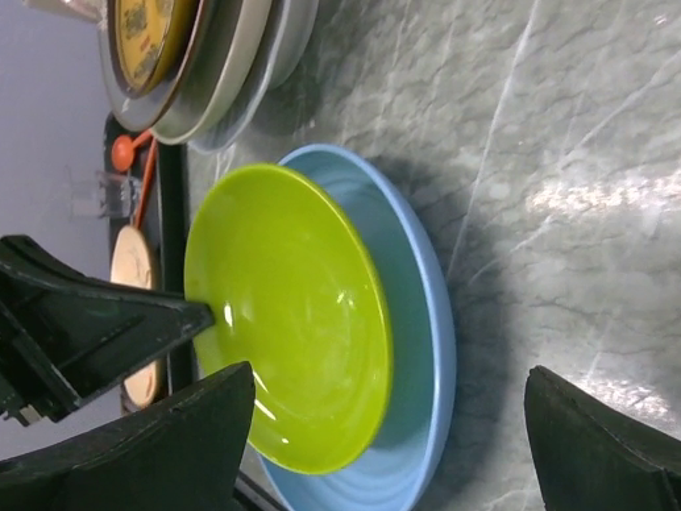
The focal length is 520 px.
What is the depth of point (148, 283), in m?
0.58
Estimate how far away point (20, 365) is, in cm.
26.5
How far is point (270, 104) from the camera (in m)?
0.34
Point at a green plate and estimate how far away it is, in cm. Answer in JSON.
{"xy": [278, 262], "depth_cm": 26.9}
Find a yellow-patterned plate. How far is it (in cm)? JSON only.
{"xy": [149, 29], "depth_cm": 30.0}
